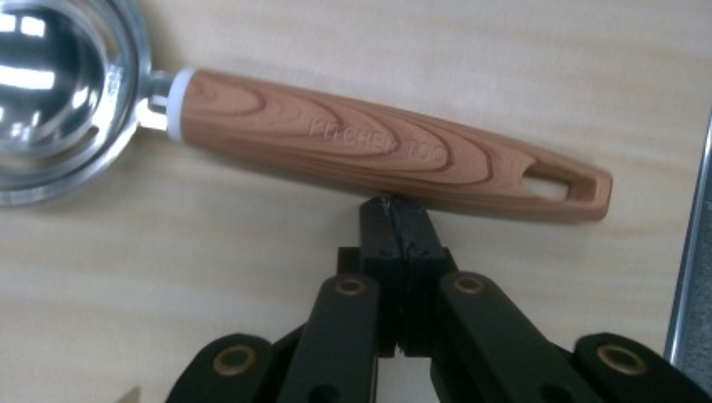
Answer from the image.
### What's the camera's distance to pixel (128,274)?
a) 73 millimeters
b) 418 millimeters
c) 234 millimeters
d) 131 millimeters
d

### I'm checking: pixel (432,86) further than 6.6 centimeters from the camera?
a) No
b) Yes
b

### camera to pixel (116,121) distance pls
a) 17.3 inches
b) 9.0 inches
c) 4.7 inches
c

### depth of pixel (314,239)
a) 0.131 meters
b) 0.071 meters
a

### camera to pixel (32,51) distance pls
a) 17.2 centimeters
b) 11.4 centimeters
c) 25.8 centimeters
b

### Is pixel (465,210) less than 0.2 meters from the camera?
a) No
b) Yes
b

